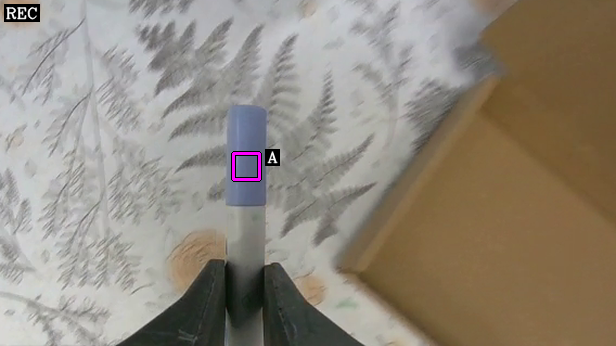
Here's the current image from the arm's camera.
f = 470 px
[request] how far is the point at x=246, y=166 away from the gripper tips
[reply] The Euclidean distance from the gripper fingertips to the point at x=246, y=166 is 0.034 meters.
